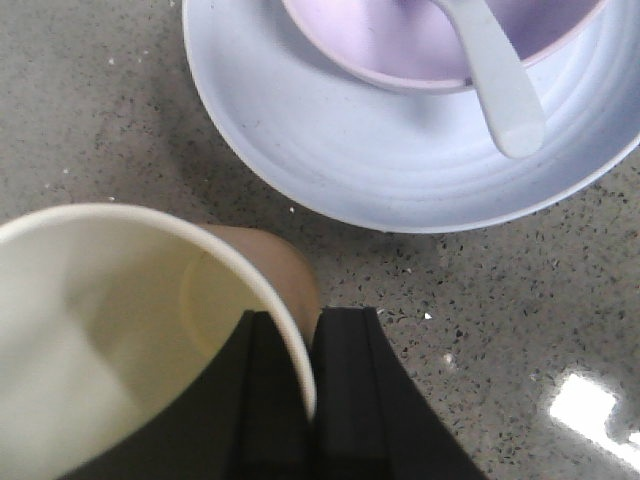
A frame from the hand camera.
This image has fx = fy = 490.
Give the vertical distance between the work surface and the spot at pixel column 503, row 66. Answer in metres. ~0.072 metres.
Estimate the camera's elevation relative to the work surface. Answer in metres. ~0.246 metres.
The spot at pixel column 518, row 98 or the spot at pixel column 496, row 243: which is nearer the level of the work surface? The spot at pixel column 496, row 243.
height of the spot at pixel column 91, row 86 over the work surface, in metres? ~0.000 metres.
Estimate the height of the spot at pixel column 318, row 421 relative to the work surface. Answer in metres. ~0.166 metres.
